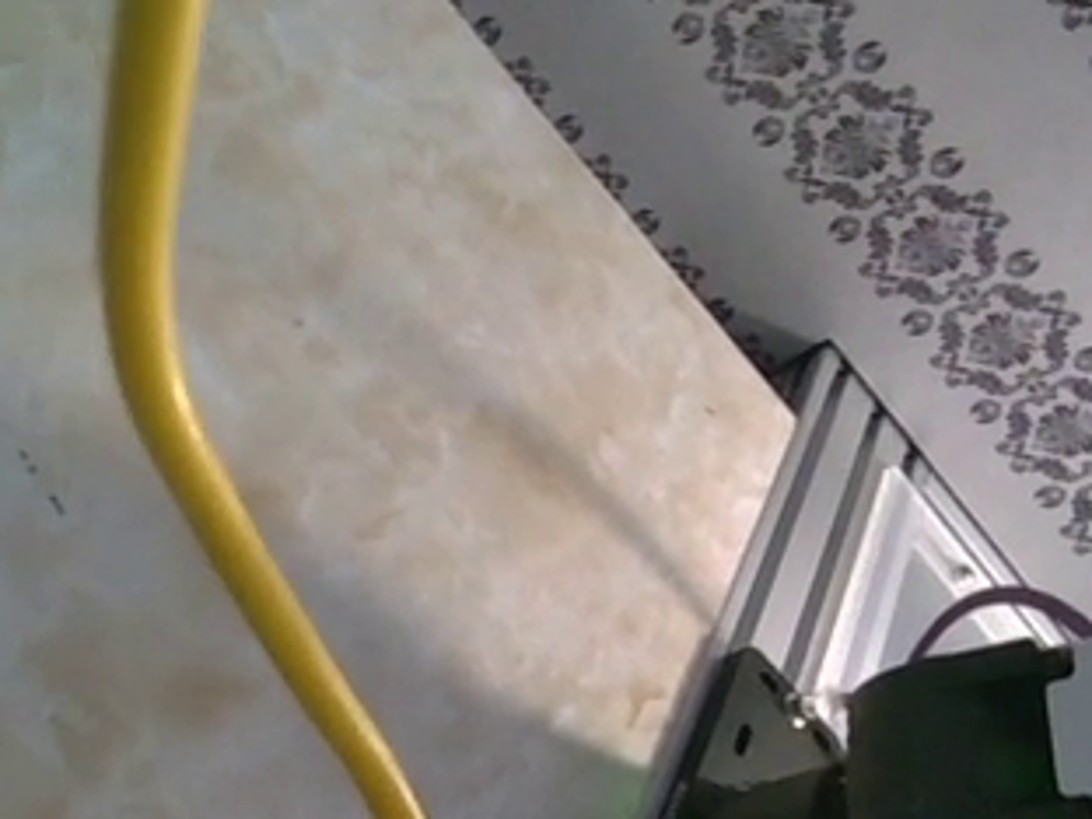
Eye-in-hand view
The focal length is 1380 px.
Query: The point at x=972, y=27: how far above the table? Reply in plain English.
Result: Its height is 140 millimetres.
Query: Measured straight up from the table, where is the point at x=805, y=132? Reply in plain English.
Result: Its height is 57 millimetres.
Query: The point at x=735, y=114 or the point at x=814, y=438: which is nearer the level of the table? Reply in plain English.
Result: The point at x=814, y=438 is lower.
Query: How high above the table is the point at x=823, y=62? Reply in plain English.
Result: Its height is 82 millimetres.
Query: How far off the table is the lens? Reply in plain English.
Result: It's 326 millimetres up.
